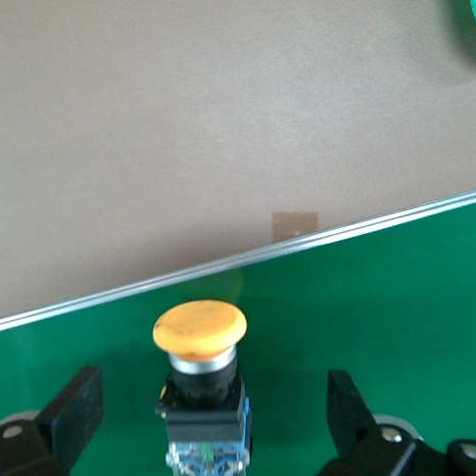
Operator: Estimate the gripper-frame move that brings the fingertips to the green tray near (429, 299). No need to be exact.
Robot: right 10 cm, up 3 cm and forward 1 cm
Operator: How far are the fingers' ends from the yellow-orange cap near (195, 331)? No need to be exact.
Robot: 3 cm
